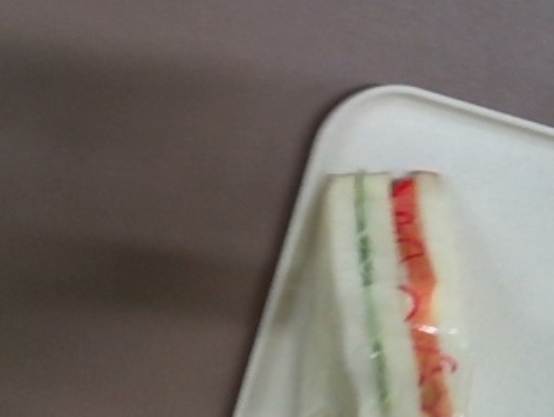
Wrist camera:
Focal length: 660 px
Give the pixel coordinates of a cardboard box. There isn't a cardboard box in this view.
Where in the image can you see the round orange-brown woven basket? I'd need a view that shows the round orange-brown woven basket, and this one doesn't.
